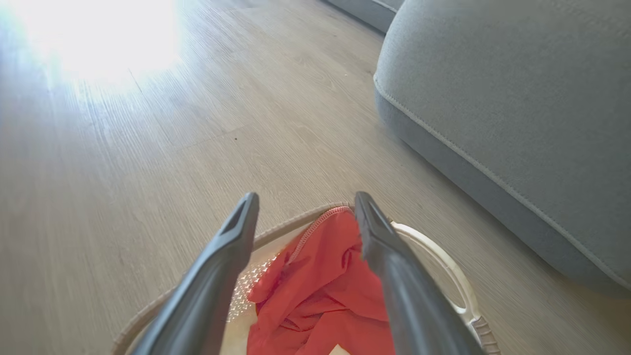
Question: Tell me the distance from the camera to the spot at (x=341, y=104). Answer in a sentence.
Answer: I'd estimate 64.8 cm.

Question: Which is further off, the spot at (x=260, y=149) or the spot at (x=319, y=50)? Tell me briefly.
Answer: Probably the spot at (x=319, y=50).

Question: From the camera, how far is the spot at (x=549, y=101)? Answer in a sentence.
Answer: The depth is 28.9 cm.

Question: Let me know the depth of the spot at (x=237, y=124). Answer in a sentence.
Answer: It's roughly 55.0 cm from the lens.

Question: How much larger is the depth of the spot at (x=189, y=171) than that of the spot at (x=475, y=67)? Tell me briefly.
Answer: 12.0 cm farther.

Question: How far is it from the spot at (x=260, y=149) over to the spot at (x=319, y=50)? Answer in a sentence.
Answer: It comes to 48.7 cm.

